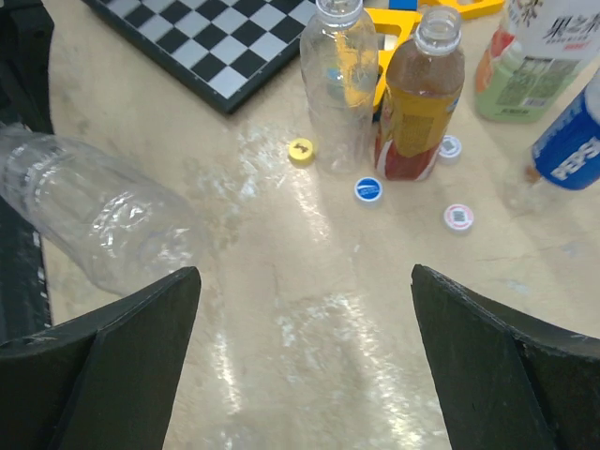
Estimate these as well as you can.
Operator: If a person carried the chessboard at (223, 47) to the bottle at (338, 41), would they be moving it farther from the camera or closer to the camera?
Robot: closer
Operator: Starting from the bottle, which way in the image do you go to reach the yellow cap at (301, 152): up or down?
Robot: down
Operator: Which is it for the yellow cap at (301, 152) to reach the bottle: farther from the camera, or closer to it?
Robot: closer
